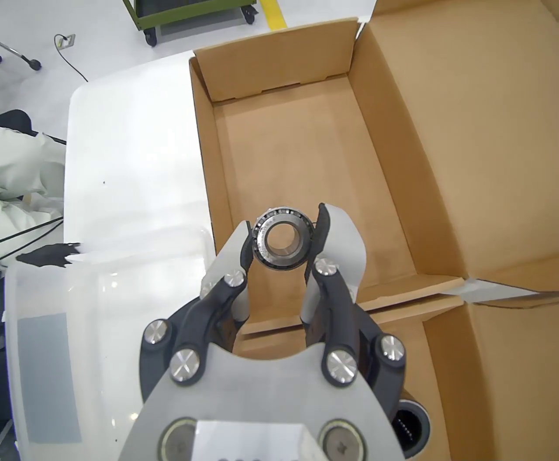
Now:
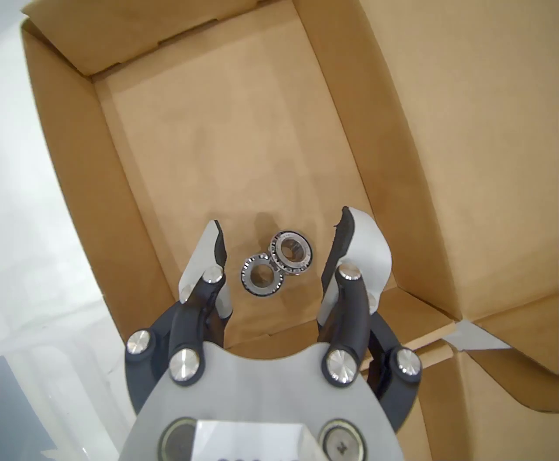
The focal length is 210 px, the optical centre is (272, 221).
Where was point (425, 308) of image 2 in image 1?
[438, 278]
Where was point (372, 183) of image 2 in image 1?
[396, 189]
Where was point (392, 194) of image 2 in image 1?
[411, 193]
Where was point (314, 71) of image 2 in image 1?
[359, 119]
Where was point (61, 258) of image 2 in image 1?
[155, 217]
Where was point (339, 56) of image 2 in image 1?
[378, 110]
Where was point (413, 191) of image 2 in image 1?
[426, 187]
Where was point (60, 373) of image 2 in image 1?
[114, 318]
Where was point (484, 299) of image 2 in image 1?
[480, 260]
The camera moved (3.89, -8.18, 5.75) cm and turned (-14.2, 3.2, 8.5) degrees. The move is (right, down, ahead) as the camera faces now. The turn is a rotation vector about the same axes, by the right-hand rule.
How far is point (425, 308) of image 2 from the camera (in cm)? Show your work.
Match in image 1: (438, 278)
Lens distortion: too large to triangulate
Depth by eye ≈ 14.6 cm
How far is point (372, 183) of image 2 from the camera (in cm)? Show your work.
Match in image 1: (396, 189)
Lens distortion: small
Corrected for the turn = (396, 189) rotated by (14.2, -3.2, -8.5) degrees = (380, 116)
Parallax in y = 116 - 183 = -67 px
Pixels from centre = 116 - 221 = -105 px
Depth = (focal length · move down - pixels from centre · move ahead) / parallax = (210 · (-8.18) - (-105) · 5.75) / (-67) = (-1717.8 - (-603.75)) / (-67) = -1114.05 / (-67) = 16.6 cm
